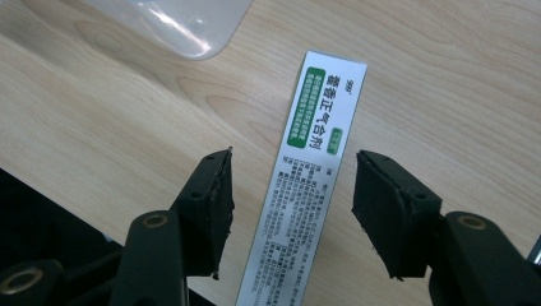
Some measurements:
Comparing how far the spot at pixel [388, 162] and the spot at pixel [283, 258] are from the camera, the farther is the spot at pixel [283, 258].
Comparing how far the spot at pixel [180, 143] and the green-and-white box at [300, 191] are from the camera, the farther is the spot at pixel [180, 143].
Comparing how far the spot at pixel [451, 161] and the spot at pixel [431, 196] are from the camera, the farther is the spot at pixel [451, 161].
Comparing how far the spot at pixel [176, 288] and the spot at pixel [467, 126] are from the camera, the farther is the spot at pixel [467, 126].
The green-and-white box at [300, 191] and the spot at pixel [283, 258] are three centimetres apart.
